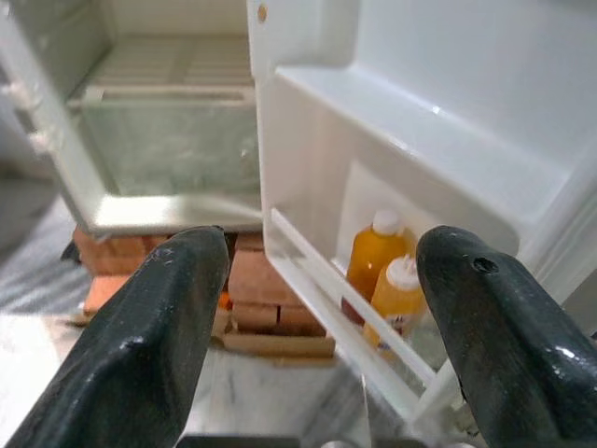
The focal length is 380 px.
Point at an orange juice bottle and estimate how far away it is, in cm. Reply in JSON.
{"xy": [380, 243], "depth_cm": 43.1}
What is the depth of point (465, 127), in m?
0.321
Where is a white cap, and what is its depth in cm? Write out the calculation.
Location: (401, 273)
Edges: (399, 257), (404, 289)
Size in pixels = √((404 - 399)² + (289 - 257)²) = 32 px
Actual size ≈ 3.5 cm
Distance from the camera = focal length × actual size / size in pixels = 380 × 3.5 / 32 = 41.6 cm
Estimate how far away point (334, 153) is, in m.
0.469
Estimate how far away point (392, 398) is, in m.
0.460
